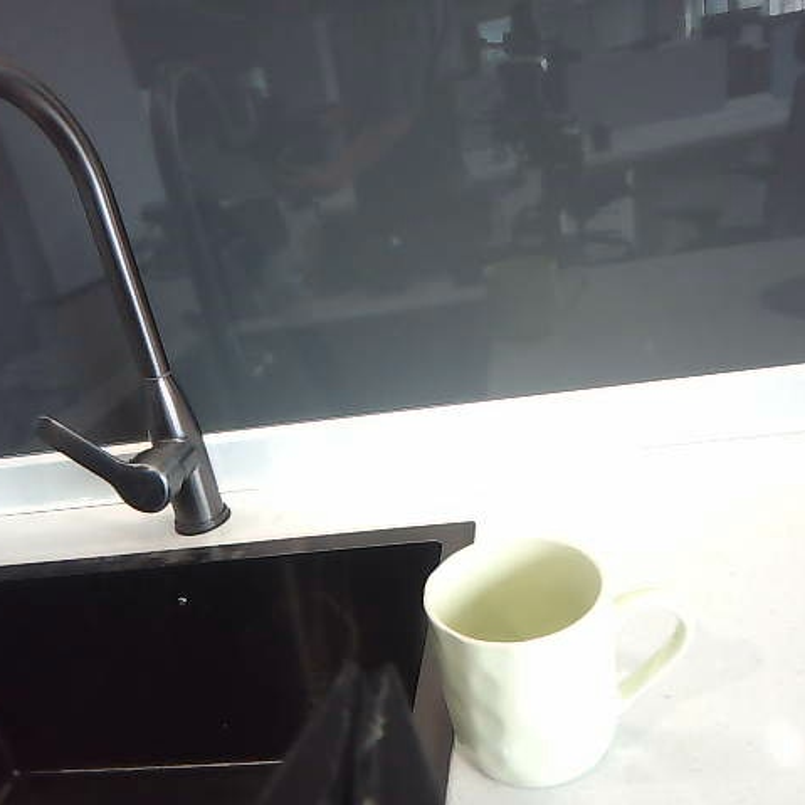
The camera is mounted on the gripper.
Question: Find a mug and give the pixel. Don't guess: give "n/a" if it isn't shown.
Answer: 535,681

